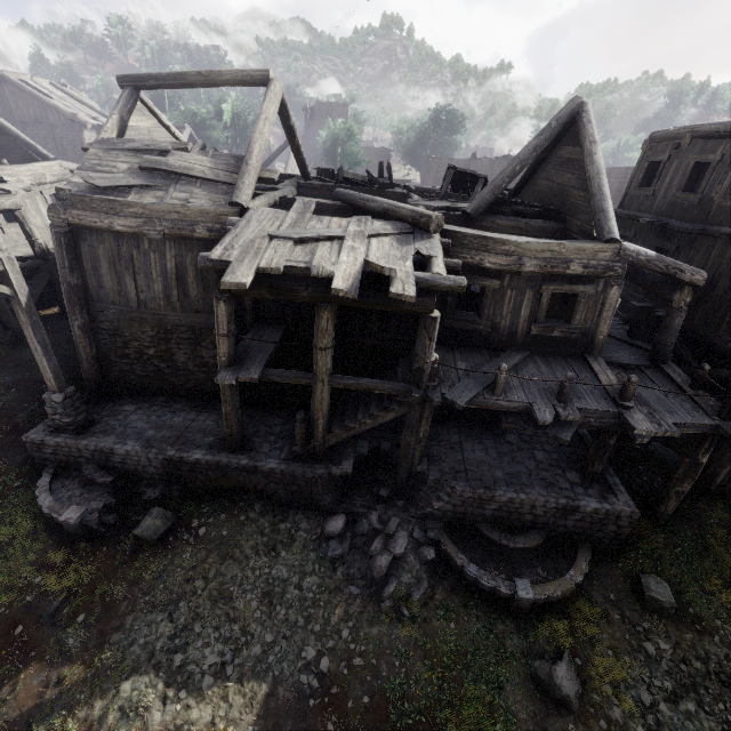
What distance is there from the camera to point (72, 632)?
763 cm

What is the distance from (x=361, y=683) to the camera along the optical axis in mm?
7344

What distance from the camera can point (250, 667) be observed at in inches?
293

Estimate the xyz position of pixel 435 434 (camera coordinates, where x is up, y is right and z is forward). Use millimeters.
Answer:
(-2083, 2117, 11016)

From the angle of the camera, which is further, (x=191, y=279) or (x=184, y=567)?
(x=191, y=279)

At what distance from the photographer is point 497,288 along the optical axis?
9.52 meters

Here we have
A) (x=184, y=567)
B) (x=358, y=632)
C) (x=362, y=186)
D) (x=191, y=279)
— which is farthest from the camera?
(x=362, y=186)

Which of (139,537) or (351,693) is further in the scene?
(139,537)

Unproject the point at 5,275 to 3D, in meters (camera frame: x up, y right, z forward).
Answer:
(2.02, -8.13, 8.24)

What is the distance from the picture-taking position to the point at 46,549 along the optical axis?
8883mm

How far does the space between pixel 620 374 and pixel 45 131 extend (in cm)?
4322

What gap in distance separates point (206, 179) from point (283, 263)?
4648 millimetres

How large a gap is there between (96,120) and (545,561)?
4351cm

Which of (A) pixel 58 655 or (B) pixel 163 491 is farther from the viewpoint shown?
(B) pixel 163 491

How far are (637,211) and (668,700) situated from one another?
15.7 metres

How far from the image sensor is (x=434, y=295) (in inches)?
297

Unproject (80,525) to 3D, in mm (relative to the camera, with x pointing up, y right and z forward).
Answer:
(-3890, -6908, 8859)

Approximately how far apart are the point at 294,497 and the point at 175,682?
4175mm

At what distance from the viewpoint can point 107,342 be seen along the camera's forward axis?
36.4ft

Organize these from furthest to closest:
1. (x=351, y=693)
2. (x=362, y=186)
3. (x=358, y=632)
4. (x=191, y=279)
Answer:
(x=362, y=186) > (x=191, y=279) > (x=358, y=632) > (x=351, y=693)

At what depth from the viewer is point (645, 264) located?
29.7ft

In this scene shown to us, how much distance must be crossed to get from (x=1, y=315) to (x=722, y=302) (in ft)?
78.7

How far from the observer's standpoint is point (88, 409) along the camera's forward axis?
1055 centimetres
